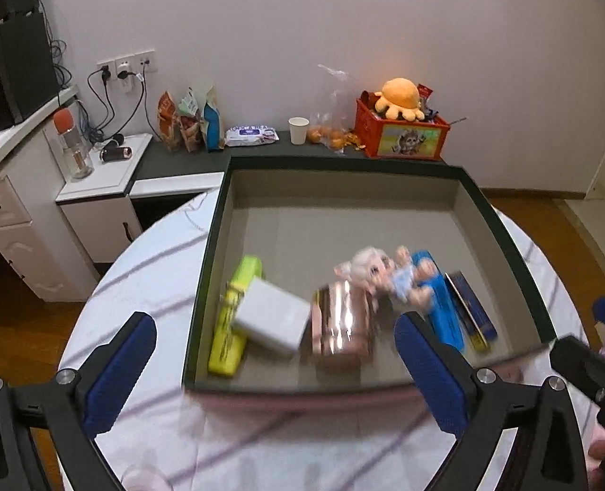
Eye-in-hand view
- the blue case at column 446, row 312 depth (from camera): 8.9 inches
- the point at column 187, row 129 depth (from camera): 36.1 inches
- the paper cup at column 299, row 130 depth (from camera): 39.8 inches
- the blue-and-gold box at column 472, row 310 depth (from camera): 8.9 inches
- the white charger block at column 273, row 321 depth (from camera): 7.8 inches
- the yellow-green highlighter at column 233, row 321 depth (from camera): 7.6 inches
